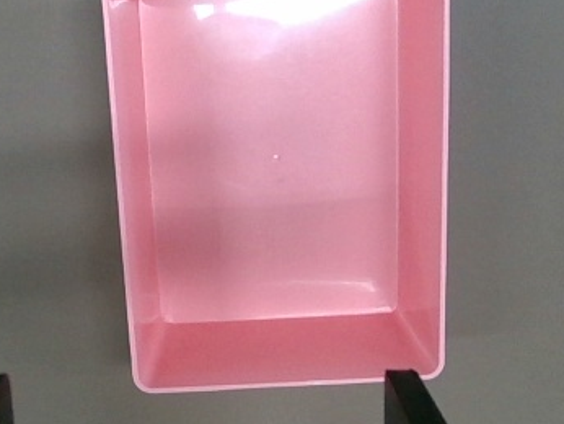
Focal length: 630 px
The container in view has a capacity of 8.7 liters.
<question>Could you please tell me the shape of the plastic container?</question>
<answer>Rectangular with rounded corners</answer>
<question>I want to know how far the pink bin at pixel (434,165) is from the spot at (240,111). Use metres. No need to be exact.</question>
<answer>Around 0.17m.</answer>
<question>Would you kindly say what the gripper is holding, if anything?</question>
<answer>It isn't holding anything</answer>
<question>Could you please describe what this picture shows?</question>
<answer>The picture shows an empty pink plastic bin on a plain gray surface, seen from above, with dark gripper fingertips at the lower edge.</answer>
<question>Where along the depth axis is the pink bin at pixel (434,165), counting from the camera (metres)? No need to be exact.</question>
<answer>Around 0.48m.</answer>
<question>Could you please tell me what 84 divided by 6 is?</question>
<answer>84 divided by 6 is 14.</answer>
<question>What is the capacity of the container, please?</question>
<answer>The container has a capacity of 8.7 liters.</answer>
